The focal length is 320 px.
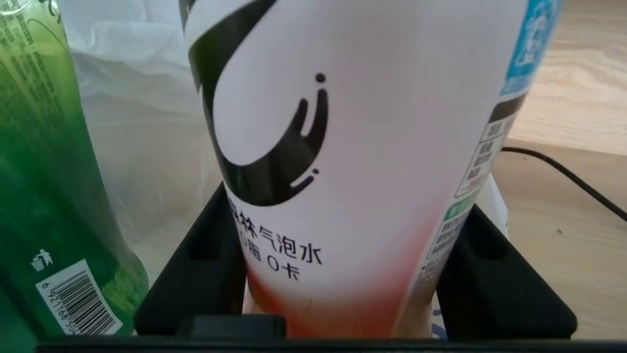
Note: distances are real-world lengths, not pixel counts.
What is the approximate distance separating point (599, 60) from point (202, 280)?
1.240 ft

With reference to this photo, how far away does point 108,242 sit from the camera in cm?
11.6

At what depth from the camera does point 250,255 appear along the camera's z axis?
7.7 centimetres

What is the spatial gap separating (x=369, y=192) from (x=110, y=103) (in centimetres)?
13.4

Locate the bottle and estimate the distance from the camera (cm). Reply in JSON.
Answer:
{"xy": [362, 147], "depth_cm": 5.3}

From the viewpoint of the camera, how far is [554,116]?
0.317 m

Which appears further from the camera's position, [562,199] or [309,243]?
[562,199]

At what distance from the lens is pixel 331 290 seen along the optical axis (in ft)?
0.229

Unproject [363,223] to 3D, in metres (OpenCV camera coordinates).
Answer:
(0.010, 0.009, 0.060)

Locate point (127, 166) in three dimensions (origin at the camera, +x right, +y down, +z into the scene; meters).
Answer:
(-0.090, -0.004, 0.155)

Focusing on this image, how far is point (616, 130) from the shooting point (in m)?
0.309

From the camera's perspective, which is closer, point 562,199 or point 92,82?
point 92,82

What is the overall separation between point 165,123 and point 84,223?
2.95 inches

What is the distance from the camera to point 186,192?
195 millimetres

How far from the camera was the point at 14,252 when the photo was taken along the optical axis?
8.4 cm

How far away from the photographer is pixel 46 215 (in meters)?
0.090

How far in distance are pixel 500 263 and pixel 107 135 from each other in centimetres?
15.7

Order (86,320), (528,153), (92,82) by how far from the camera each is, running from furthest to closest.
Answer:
(528,153)
(92,82)
(86,320)
